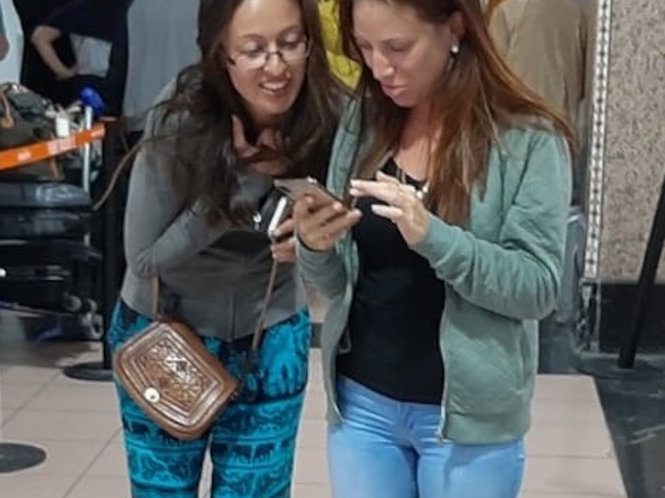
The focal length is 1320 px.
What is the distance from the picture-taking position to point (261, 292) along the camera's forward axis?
7.25 feet

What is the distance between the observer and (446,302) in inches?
76.9

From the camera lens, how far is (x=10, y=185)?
5435mm

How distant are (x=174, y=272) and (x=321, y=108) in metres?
0.36

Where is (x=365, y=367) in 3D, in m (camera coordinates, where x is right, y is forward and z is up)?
(0.05, 2.03, -0.18)

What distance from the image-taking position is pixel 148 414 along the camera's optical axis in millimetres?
2149

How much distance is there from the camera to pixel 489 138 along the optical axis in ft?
6.29

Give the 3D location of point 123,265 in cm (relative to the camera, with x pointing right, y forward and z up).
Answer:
(-82, 522, -6)

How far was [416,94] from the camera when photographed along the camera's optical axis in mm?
1921

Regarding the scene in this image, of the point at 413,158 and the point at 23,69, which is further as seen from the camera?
the point at 23,69

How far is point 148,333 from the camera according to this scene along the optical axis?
2.15 meters

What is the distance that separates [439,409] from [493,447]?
0.33ft

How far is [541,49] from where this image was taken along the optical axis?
5.83 m

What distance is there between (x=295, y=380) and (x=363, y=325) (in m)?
0.29

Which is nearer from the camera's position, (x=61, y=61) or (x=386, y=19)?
(x=386, y=19)

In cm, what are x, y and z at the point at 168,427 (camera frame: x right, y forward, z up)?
(-26, 214, -29)

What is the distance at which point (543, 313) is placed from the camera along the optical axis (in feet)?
6.25

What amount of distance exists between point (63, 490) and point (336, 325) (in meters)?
2.27

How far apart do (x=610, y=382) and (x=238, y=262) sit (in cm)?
323

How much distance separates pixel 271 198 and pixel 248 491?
1.73ft
